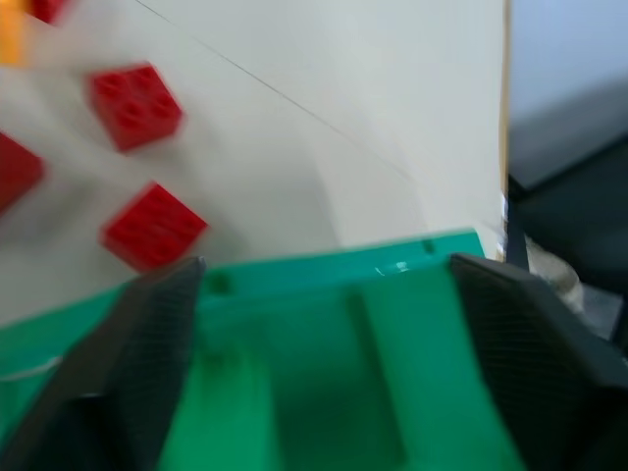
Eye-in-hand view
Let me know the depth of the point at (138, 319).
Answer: The camera is 65 millimeters from the point at (138, 319).
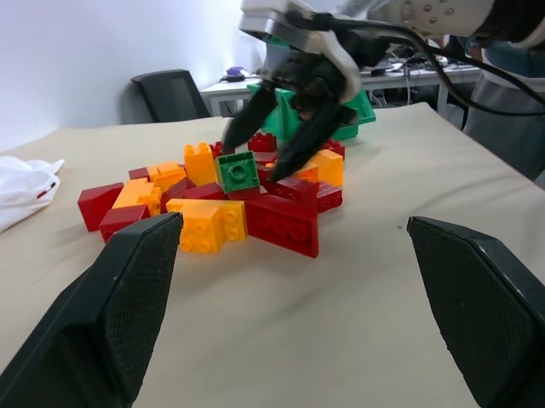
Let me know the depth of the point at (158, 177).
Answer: The camera is 331 millimeters from the point at (158, 177).
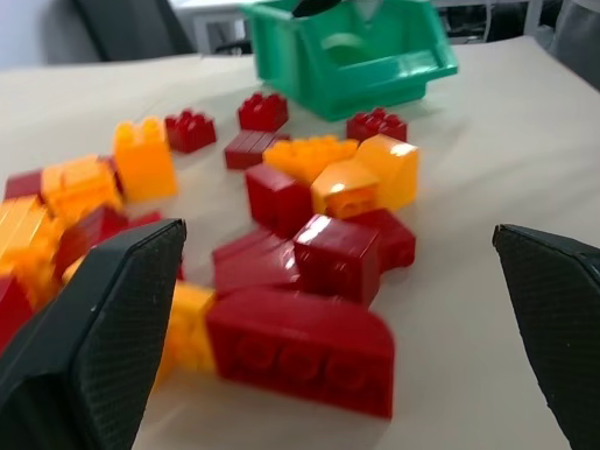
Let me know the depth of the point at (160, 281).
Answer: The camera is 87 millimeters from the point at (160, 281).
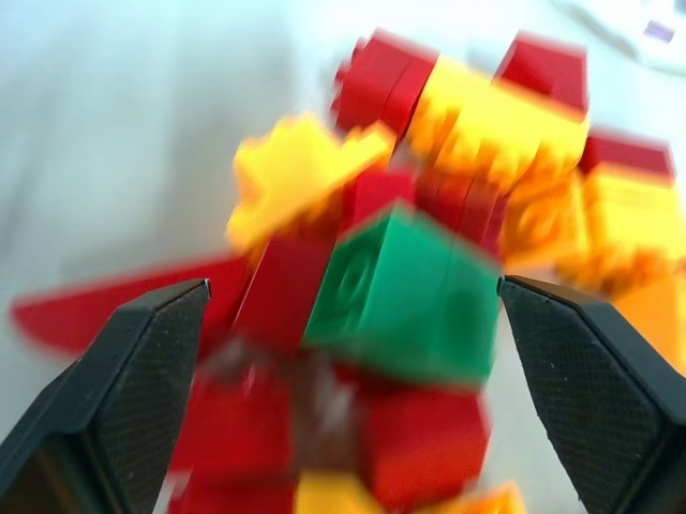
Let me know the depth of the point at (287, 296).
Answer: The camera is 112 millimeters from the point at (287, 296).
